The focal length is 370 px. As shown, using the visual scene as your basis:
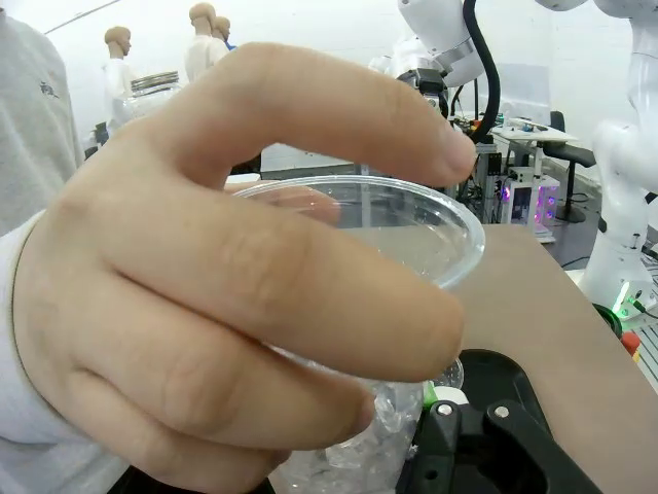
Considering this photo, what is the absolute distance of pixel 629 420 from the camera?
0.309 metres

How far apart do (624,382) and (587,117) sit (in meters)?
3.281

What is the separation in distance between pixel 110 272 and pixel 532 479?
0.110m

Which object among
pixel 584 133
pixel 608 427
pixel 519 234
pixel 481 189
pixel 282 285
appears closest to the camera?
pixel 282 285

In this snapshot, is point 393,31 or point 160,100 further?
point 393,31

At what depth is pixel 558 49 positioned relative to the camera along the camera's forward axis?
2783mm

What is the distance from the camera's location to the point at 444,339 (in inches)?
2.58

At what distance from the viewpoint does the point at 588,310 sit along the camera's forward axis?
0.499 meters

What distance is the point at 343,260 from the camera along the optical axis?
0.206 feet

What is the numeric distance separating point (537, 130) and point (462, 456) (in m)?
2.494

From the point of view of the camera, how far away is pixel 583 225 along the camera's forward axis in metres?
2.477

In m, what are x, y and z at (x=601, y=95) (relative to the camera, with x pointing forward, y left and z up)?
(2.324, -2.275, 1.333)

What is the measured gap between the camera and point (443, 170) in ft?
0.256

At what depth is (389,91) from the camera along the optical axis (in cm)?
6.8

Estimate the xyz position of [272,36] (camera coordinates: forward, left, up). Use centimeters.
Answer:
(304.5, 53.8, 203.0)

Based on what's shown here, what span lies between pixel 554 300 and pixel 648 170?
29.7 centimetres

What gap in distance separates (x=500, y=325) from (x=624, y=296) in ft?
1.221

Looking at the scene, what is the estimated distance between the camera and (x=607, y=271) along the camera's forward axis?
61.3cm

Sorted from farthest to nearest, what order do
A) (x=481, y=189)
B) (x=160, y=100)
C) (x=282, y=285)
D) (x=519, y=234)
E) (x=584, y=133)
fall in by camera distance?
(x=584, y=133) → (x=481, y=189) → (x=519, y=234) → (x=160, y=100) → (x=282, y=285)

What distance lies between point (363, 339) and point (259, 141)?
4.5 cm

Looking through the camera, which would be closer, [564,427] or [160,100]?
[564,427]

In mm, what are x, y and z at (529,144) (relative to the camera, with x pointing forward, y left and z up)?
(2173, -1332, 732)

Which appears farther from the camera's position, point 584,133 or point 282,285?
point 584,133
